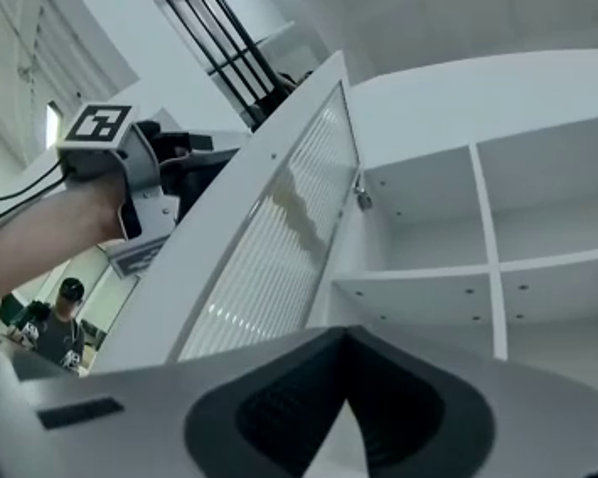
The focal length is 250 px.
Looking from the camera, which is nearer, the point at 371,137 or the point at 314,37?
the point at 371,137

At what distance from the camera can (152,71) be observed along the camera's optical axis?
4.141 ft

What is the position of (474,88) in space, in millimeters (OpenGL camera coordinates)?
(883, 765, -966)

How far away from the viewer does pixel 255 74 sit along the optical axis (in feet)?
7.27

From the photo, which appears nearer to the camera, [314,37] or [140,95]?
[140,95]

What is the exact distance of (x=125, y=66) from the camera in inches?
46.72

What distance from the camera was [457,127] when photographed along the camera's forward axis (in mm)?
856

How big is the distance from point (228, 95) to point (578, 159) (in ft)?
7.89

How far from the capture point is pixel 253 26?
2.42 m

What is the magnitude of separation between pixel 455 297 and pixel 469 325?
0.471 ft

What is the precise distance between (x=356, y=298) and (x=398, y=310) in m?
0.09

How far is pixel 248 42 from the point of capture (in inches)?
82.37

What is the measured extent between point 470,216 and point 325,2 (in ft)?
14.32

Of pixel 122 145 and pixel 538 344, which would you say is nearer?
pixel 122 145

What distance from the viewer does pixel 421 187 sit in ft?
1.95

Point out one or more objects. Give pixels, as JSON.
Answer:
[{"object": "door", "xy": [278, 212]}]

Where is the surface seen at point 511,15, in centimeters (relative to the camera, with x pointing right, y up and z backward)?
(320.5, 344.8, -217.2)

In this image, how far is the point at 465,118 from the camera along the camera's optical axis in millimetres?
855
